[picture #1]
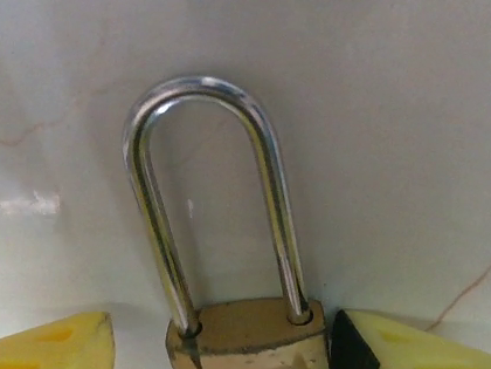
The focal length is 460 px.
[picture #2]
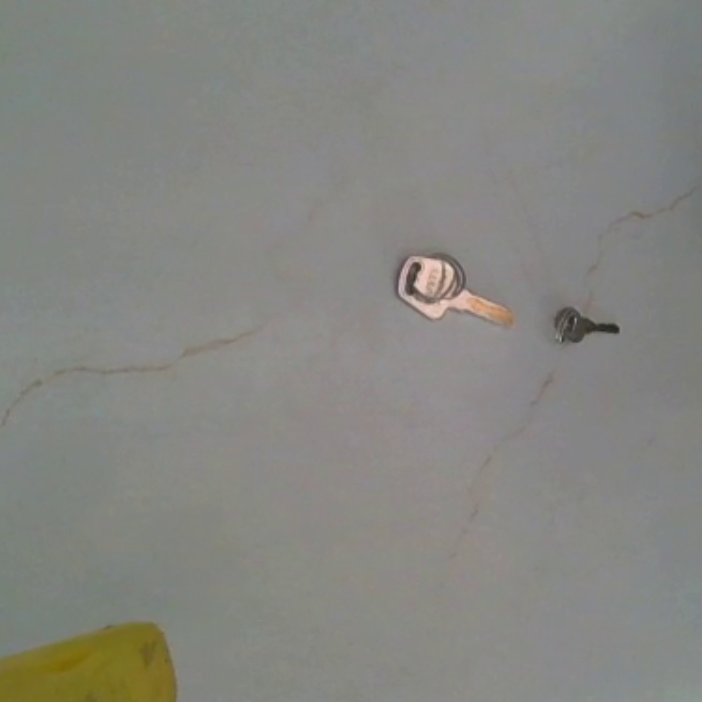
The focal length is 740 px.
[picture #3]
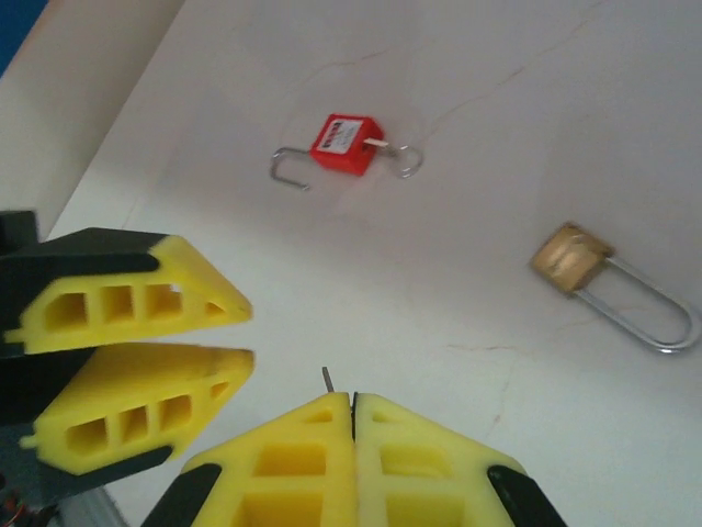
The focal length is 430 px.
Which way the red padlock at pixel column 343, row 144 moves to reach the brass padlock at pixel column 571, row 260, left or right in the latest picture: right.
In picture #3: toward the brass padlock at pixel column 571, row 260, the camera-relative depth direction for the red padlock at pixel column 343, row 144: closer
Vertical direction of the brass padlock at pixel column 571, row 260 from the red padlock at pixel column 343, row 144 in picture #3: down
